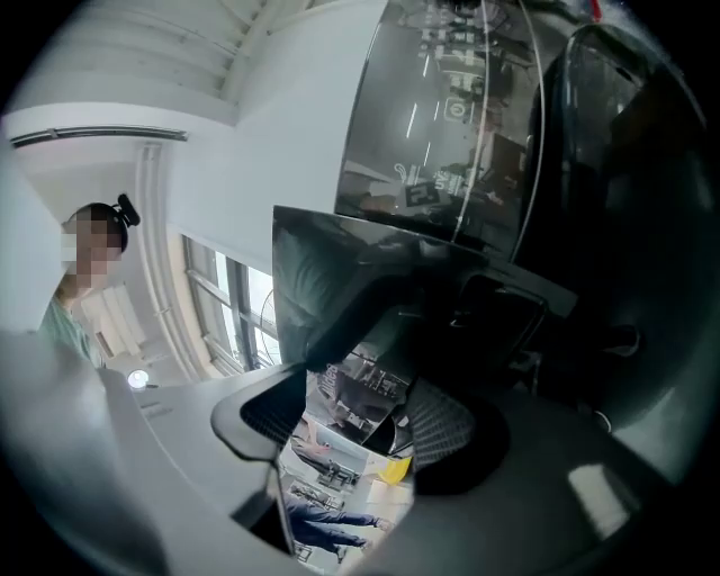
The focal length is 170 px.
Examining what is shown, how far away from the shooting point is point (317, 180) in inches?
34.39

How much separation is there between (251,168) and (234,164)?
0.250 m

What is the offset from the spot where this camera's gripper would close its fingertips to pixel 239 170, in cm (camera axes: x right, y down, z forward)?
(-91.8, -94.0, 93.5)

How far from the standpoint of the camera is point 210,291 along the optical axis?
2.215m

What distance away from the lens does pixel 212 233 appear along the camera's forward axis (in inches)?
54.37

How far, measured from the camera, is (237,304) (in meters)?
1.900

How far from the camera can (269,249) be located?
3.774ft

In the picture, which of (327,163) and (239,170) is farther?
(239,170)

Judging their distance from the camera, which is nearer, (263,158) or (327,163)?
(327,163)

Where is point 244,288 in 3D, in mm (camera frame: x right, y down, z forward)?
(-1372, 79, 1879)

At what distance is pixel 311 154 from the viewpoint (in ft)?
2.739

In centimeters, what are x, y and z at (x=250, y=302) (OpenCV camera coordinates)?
(-135.6, 25.6, 197.1)

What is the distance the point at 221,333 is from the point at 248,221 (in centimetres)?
265.5

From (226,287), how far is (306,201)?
198.5 cm

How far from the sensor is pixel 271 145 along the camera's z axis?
892 mm

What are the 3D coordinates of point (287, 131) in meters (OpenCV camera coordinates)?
(-0.438, -0.969, 0.827)

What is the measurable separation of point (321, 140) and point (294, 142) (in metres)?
0.200

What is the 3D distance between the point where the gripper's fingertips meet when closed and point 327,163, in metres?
1.021

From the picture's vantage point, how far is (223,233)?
51.49 inches

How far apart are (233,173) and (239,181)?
121mm

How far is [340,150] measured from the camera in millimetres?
775

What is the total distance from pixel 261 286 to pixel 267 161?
1.309 m
